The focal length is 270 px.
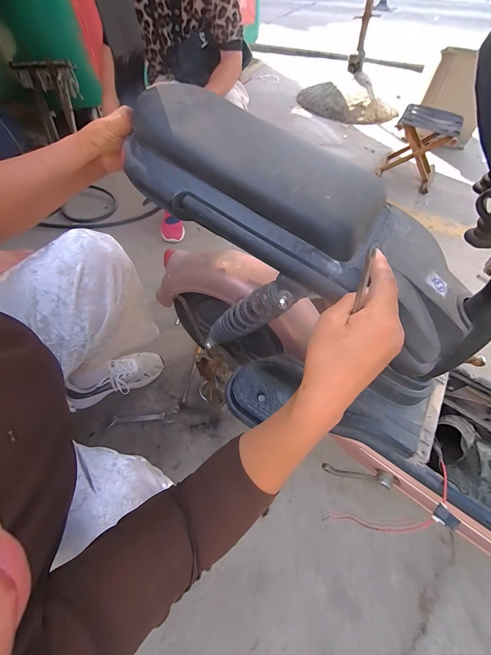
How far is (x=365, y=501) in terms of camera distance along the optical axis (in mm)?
630

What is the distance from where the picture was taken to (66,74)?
4.281 feet

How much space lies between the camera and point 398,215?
334 millimetres

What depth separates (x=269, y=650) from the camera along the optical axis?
52.5 centimetres

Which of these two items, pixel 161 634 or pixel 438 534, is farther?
pixel 438 534

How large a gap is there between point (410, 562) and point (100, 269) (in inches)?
33.73

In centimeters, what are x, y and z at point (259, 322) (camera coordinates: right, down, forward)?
(2.1, -0.8, 41.0)

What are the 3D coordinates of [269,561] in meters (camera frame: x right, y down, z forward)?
(0.053, 0.513, 0.597)

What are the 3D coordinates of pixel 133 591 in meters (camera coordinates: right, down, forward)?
(-0.097, 0.229, 0.236)

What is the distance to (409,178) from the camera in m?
1.465

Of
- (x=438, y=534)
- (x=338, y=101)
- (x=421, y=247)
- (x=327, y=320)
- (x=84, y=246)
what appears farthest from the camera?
(x=338, y=101)

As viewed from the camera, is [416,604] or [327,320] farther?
[416,604]

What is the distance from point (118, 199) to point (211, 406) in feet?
4.200

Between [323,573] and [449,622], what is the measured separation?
0.255 meters

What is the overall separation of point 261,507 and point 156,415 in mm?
523

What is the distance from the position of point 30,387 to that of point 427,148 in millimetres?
1800

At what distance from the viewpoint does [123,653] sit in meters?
0.222

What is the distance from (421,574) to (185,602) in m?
0.507

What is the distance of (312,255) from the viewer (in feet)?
0.934

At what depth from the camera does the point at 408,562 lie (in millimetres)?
593

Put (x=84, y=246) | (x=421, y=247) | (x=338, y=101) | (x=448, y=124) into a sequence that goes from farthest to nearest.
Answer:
(x=338, y=101), (x=448, y=124), (x=84, y=246), (x=421, y=247)

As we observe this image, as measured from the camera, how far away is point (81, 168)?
384 millimetres

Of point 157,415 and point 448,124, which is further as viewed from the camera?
point 448,124
